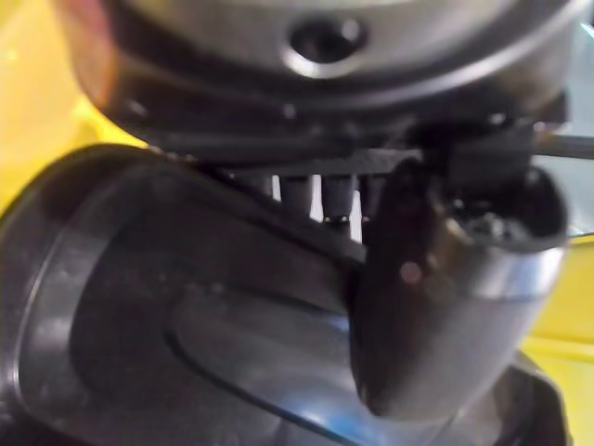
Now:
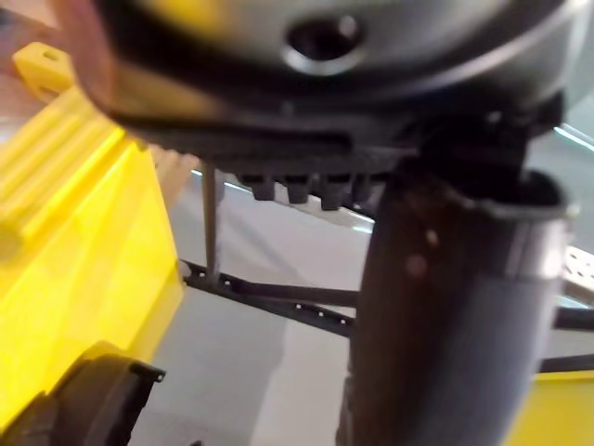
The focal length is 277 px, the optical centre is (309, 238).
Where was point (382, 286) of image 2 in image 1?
on the gripper
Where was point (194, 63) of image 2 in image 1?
on the gripper
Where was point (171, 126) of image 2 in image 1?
on the gripper
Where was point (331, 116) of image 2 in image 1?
on the gripper
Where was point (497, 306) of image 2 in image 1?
moved
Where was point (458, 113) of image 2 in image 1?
on the gripper
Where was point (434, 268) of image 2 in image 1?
on the gripper
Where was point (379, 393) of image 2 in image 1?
on the gripper
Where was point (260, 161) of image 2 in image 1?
on the gripper
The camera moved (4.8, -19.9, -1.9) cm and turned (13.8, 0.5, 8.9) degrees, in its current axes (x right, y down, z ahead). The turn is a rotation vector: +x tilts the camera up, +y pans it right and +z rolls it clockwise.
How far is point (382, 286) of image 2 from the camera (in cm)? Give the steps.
Same point in image 1: it moves with the camera, so can't triangulate
Depth ≈ 6.4 cm
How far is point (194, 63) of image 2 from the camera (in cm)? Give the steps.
Same point in image 1: it moves with the camera, so can't triangulate
Depth ≈ 4.4 cm
